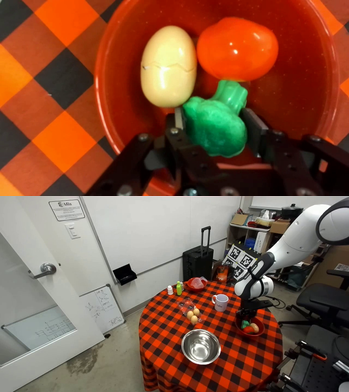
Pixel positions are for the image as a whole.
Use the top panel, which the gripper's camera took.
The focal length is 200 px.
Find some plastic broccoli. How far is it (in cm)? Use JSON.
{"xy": [215, 127], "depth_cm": 14.4}
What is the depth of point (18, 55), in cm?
18.6
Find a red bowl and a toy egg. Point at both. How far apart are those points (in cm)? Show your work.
Red bowl: pixel (101, 81), depth ≈ 14.6 cm
Toy egg: pixel (169, 68), depth ≈ 14.5 cm
Gap across the image ≈ 5.0 cm
Depth gap = 14.6 - 14.5 = 0.1 cm
Total distance = sqrt(gap across the image^2 + depth gap^2) = sqrt(5.0^2 + 0.1^2) = 5.0 cm
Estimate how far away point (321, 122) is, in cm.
13.7
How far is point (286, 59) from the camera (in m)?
0.159
